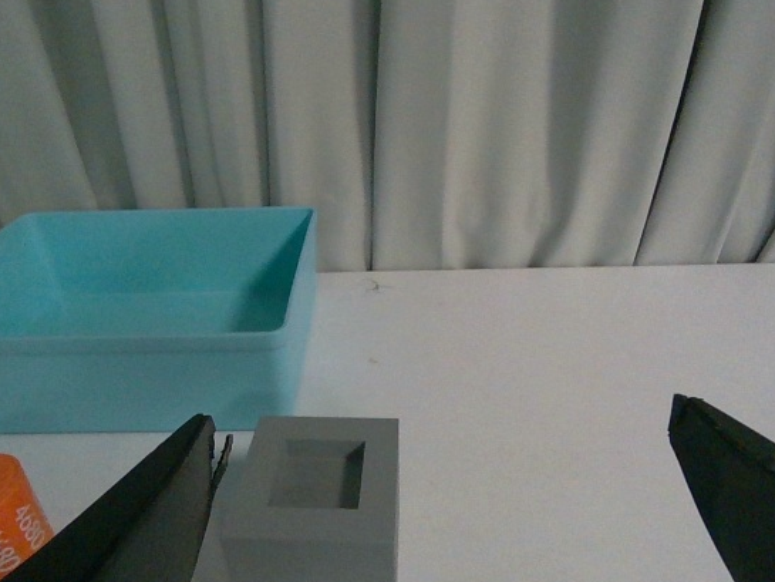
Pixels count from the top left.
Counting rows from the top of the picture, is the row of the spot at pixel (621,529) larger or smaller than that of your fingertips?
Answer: larger
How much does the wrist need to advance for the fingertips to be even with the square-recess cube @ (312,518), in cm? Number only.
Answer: 12.0
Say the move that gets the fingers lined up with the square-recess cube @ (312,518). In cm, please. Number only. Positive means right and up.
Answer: [-4.1, -18.0]
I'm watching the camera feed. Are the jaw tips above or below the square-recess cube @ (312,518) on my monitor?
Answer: above
